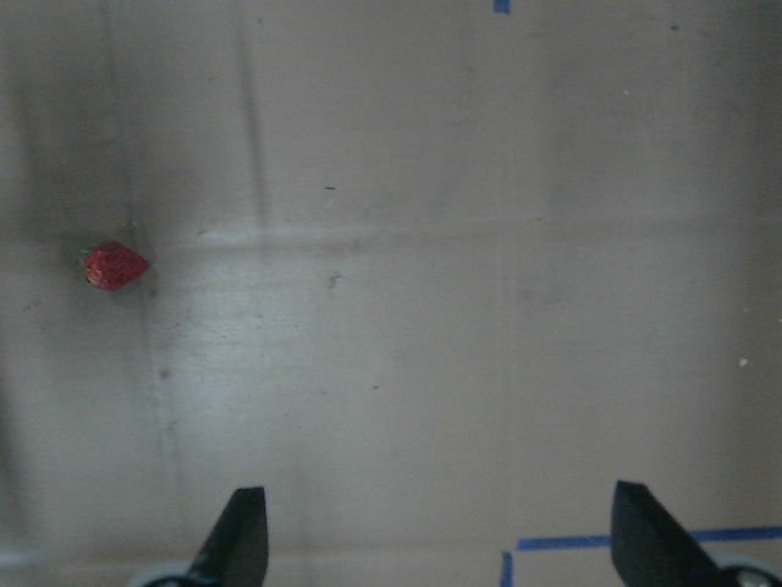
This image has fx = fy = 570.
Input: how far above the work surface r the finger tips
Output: 23.5 cm
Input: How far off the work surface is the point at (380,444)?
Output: 0.0 cm
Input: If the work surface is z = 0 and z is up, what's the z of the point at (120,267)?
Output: 1.6 cm
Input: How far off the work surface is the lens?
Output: 38.2 cm
